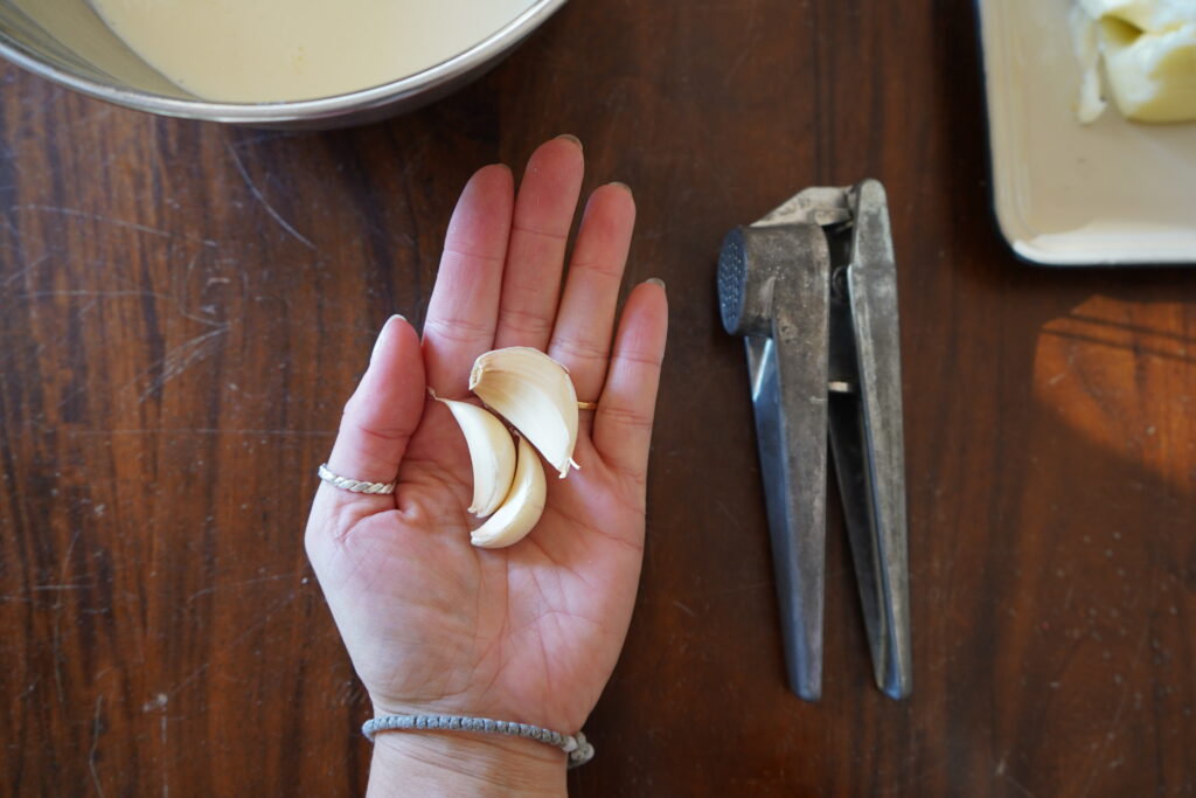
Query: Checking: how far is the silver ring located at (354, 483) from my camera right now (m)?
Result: Approximately 0.291 m.
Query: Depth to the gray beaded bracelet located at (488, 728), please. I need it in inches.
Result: Approximately 11.4 in.
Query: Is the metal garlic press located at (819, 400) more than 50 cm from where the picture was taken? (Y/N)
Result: N.
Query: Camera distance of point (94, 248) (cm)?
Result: Approximately 33.2 cm.
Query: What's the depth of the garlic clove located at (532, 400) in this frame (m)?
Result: Approximately 0.304 m.
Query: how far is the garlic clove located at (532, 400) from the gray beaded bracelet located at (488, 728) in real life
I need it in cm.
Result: Approximately 9.3 cm.
